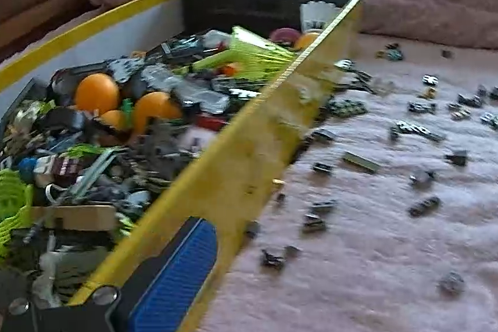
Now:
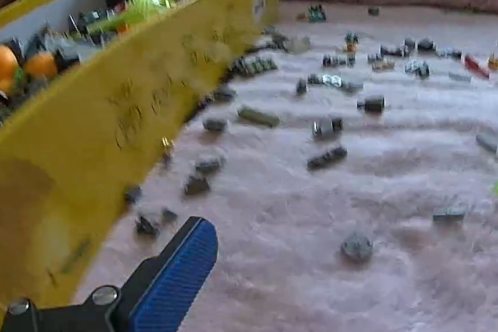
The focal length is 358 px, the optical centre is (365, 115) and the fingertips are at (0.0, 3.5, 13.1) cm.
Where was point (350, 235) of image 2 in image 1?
[447, 274]
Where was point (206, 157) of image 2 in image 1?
[318, 199]
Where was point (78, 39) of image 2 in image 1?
[183, 75]
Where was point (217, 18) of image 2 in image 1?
[319, 65]
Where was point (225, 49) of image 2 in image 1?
[317, 87]
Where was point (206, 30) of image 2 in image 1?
[311, 76]
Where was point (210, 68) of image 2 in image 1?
[307, 108]
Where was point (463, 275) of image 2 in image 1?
out of view
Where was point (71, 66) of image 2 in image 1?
[197, 112]
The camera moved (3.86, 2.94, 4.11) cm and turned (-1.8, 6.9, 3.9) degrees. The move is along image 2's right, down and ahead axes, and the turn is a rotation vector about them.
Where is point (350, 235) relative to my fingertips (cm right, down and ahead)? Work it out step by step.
Same point in image 1: (447, 274)
Lens distortion: too large to triangulate
Estimated depth ≈ 16.5 cm
Right of the camera ≈ -0.7 cm
Down from the camera ≈ 5.8 cm
From the fingertips = (right, down, depth) − fingertips = (-0.7, 5.8, 16.5) − (0.0, 3.5, 13.1) = (-0.7, 2.3, 3.4) cm
Between the fingers? no
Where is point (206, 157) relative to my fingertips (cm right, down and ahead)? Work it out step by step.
Same point in image 1: (318, 199)
Lens distortion: too large to triangulate
Estimated depth ≈ 20.5 cm
Right of the camera ≈ -9.8 cm
Down from the camera ≈ 2.6 cm
From the fingertips = (right, down, depth) − fingertips = (-9.8, 2.6, 20.5) − (0.0, 3.5, 13.1) = (-9.8, -0.9, 7.4) cm
Between the fingers? no
